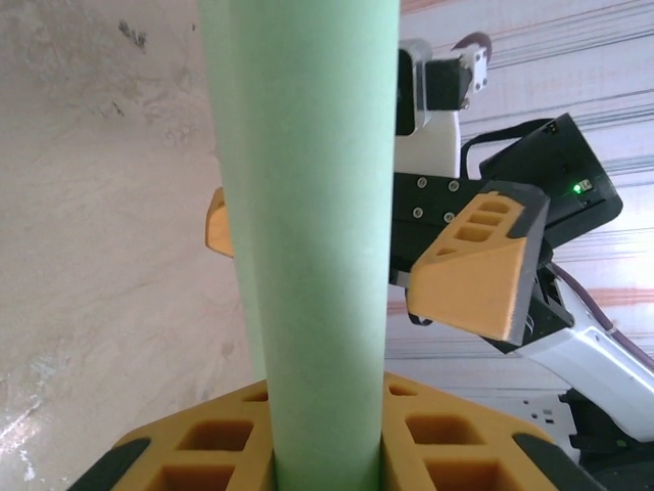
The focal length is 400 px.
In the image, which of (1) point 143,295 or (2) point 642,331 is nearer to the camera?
(1) point 143,295

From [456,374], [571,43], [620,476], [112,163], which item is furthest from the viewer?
[456,374]

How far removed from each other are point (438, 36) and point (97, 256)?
561 millimetres

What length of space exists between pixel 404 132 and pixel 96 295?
0.235m

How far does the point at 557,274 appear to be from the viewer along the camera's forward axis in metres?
0.327

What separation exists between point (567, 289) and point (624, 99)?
40.9cm

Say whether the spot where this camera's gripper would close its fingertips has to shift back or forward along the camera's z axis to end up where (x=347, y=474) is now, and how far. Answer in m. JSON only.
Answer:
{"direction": "back", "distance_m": 0.036}

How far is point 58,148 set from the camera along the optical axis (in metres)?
0.261

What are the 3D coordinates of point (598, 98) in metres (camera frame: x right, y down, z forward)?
(0.397, -0.207, 0.567)

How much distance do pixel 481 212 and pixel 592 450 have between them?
15.04 inches

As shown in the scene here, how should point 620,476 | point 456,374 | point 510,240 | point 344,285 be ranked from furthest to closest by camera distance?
point 456,374
point 620,476
point 510,240
point 344,285

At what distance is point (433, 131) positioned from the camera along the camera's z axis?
0.196m

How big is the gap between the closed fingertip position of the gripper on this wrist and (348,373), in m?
0.045

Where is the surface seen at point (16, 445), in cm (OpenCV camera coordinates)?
(-17.2, 11.4, 22.2)

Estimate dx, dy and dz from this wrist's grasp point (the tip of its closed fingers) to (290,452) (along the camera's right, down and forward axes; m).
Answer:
(-0.005, -0.004, -0.037)

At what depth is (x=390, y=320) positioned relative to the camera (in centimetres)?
79.3

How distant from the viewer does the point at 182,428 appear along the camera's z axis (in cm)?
6.7

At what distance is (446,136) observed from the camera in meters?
0.195

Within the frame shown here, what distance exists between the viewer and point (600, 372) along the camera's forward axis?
1.066ft

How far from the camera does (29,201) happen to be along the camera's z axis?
0.240 metres

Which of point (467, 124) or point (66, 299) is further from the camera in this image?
point (467, 124)

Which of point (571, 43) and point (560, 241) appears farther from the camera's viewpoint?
point (571, 43)

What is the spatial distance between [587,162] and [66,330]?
0.329m

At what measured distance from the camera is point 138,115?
0.333 metres

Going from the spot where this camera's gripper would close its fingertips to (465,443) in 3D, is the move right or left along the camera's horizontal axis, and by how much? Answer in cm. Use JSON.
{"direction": "right", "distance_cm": 2.3}

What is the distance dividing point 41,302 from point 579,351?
1.274ft

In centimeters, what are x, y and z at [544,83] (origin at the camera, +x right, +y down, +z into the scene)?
(32.5, -23.4, 58.0)
